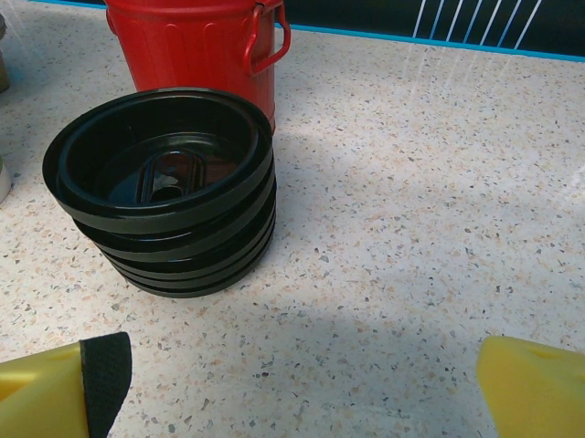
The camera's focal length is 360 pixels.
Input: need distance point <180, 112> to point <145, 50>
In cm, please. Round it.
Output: 4 cm
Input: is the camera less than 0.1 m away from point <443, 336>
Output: no
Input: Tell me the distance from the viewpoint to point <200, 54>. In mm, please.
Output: 184 mm
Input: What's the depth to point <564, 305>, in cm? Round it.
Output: 19 cm
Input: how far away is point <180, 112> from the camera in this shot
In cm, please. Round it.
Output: 17 cm
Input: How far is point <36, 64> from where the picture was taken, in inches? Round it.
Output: 13 in
